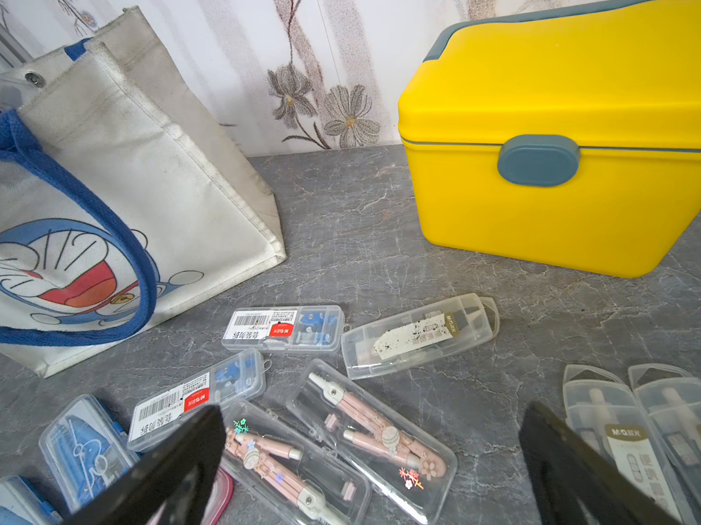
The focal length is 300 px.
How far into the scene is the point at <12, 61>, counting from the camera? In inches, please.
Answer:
22.7 inches.
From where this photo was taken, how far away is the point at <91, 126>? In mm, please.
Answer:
225 millimetres.
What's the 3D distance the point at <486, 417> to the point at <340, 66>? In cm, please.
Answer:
44.7 centimetres.
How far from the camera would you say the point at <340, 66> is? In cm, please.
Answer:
43.2 centimetres.
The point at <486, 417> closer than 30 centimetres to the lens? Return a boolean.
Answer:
True
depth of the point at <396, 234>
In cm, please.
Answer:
35.6 centimetres.
